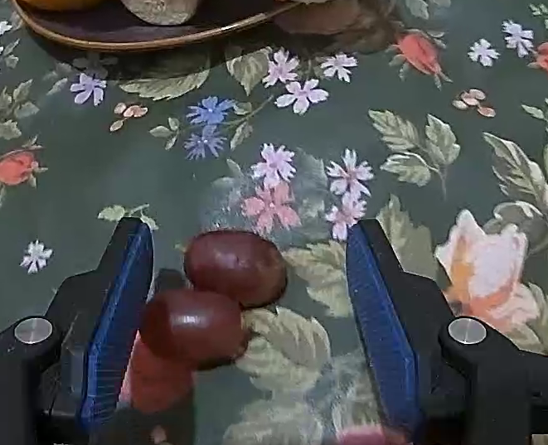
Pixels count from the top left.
- the spot at (516, 263) camera distance: 13.8 cm.
- the spot at (181, 293) camera depth: 12.9 cm.
- the spot at (335, 79) depth estimate: 16.5 cm.
- the spot at (267, 331) depth (from camera): 13.4 cm.
- closer to viewer the spot at (360, 419) vs the spot at (377, 145): The spot at (360, 419).
- measured distance the spot at (516, 86) to the spot at (267, 331): 12.0 cm.
- depth of the spot at (516, 86): 16.5 cm.
